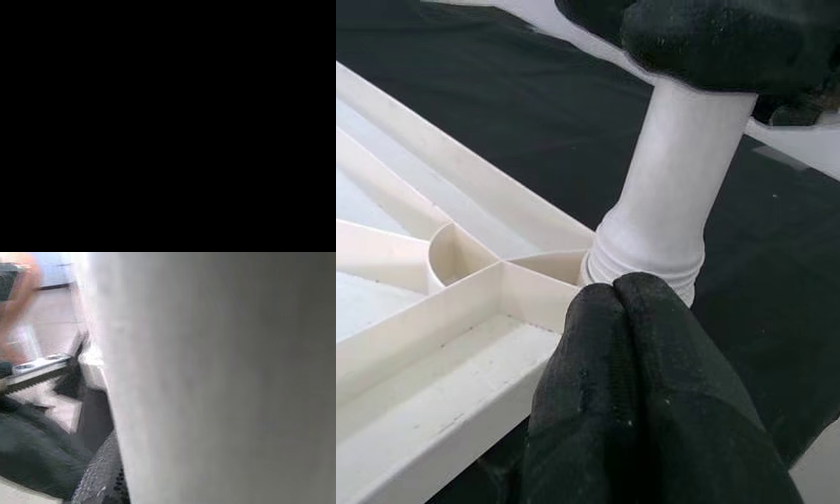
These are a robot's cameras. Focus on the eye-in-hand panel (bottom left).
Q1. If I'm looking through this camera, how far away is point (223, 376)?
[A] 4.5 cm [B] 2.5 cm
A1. [A]

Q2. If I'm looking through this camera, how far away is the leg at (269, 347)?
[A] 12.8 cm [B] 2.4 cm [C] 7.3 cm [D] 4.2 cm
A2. [D]

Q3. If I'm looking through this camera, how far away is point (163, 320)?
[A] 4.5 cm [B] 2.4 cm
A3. [A]

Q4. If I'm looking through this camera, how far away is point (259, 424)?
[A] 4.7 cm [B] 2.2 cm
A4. [A]

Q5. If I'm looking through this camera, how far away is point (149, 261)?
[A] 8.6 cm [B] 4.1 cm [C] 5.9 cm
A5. [B]

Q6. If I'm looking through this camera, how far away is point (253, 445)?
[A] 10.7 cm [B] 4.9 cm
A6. [B]

